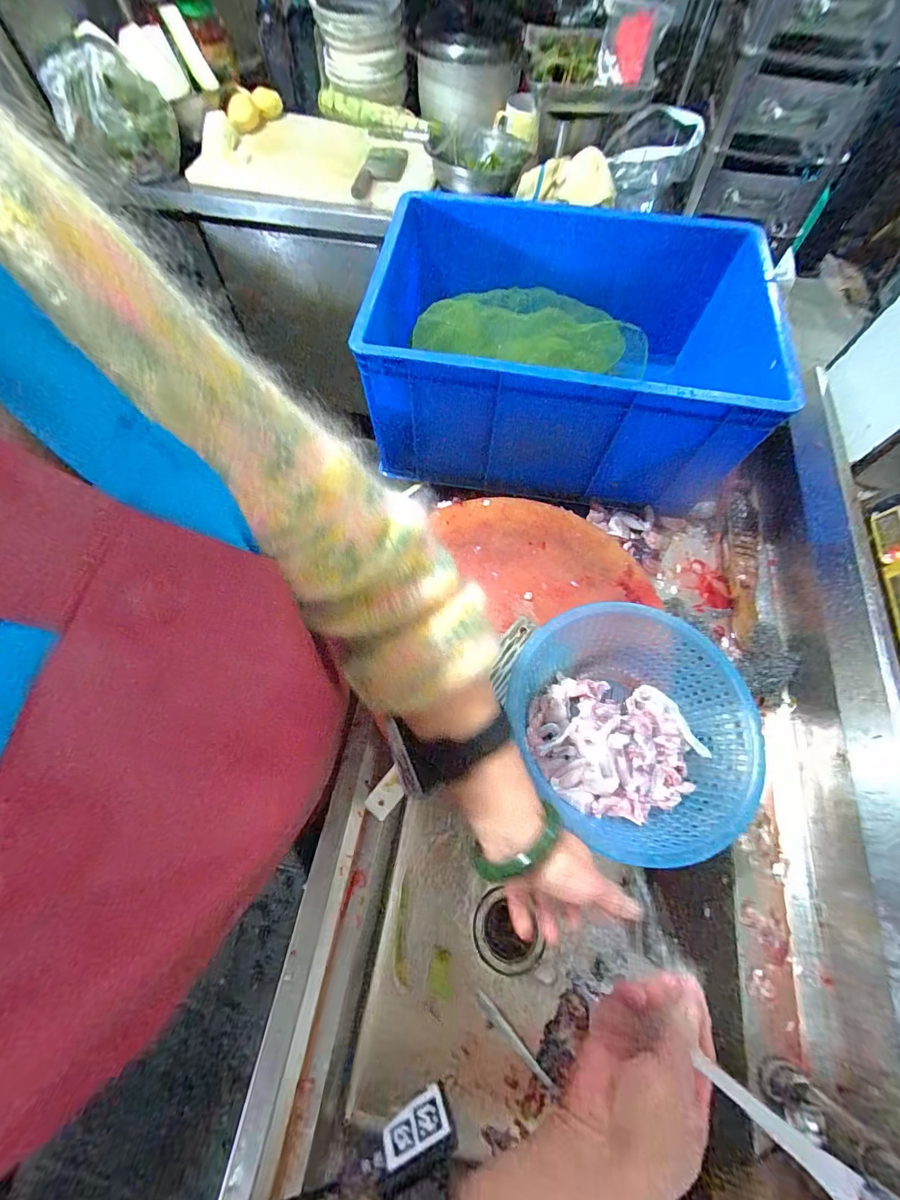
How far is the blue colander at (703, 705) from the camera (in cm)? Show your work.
Opposite edges: (640, 604), (640, 868)
Real size: about 29.1 cm
Size in pixels = 868 - 604 = 264 px
Focal length: about 420 px
Depth = focal length * real size / size in pixels = 420 * 29.1 / 264 = 46.3 cm
